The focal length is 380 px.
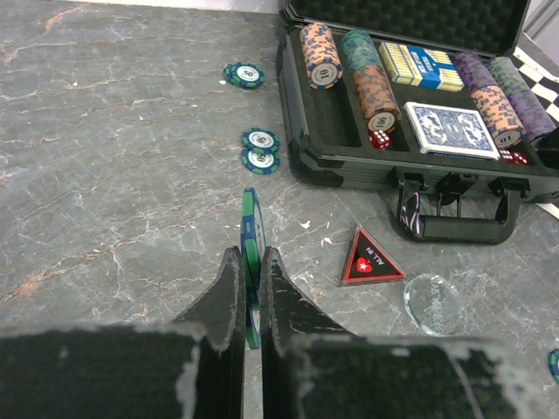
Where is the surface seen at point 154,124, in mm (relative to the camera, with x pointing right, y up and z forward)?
(-127, 86, 377)

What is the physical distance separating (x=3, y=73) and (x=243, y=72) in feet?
0.81

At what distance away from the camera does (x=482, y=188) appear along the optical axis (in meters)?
0.41

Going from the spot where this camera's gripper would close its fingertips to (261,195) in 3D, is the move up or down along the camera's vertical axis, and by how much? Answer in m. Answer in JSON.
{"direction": "up", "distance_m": 0.032}

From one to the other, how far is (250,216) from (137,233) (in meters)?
0.21

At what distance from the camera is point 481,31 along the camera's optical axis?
0.52 meters

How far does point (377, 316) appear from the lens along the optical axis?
32.8cm

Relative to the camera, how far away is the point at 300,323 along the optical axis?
7.9 cm

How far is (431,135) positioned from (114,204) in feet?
1.02

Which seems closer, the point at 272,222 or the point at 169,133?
the point at 272,222

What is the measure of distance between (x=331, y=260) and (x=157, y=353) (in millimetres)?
321

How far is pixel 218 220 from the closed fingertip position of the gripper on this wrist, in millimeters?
194

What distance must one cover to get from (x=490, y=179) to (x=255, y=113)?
0.26 meters

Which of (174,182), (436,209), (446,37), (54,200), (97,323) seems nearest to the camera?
(97,323)

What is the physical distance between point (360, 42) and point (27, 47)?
1.195ft

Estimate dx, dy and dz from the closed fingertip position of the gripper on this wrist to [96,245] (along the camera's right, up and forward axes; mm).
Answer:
(-137, -10, 145)

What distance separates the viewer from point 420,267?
1.209 ft

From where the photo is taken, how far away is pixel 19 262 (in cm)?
27.1

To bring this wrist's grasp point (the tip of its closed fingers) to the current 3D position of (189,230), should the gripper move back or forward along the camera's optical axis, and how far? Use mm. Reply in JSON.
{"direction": "forward", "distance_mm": 175}

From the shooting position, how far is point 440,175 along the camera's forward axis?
38.2cm

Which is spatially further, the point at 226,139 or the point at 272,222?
the point at 226,139

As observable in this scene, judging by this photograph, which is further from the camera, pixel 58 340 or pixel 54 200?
pixel 54 200

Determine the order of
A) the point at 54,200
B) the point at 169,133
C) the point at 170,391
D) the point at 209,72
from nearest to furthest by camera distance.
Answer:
the point at 170,391 → the point at 54,200 → the point at 169,133 → the point at 209,72

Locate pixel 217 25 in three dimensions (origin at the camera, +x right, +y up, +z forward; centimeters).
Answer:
(-8.2, 24.5, 49.8)

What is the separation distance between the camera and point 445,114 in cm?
41.3

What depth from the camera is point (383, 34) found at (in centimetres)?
48.1

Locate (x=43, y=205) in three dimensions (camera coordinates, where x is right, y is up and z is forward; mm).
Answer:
(-195, 3, 300)
